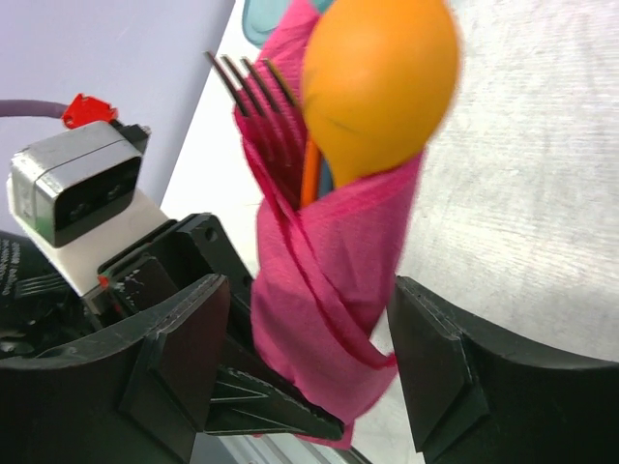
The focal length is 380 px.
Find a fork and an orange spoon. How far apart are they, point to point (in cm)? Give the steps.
Fork: pixel (253, 92), depth ≈ 11.5 cm
Orange spoon: pixel (382, 82), depth ≈ 8.0 cm
Offset across the image ≈ 3.4 cm
Depth offset = 11.5 − 8.0 = 3.5 cm
Straight-line distance = √(offset across the image² + depth offset²) = √(3.4² + 3.5²) = 4.9 cm
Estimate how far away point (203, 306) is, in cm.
12.0
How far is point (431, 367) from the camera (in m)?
0.10
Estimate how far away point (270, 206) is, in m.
0.12
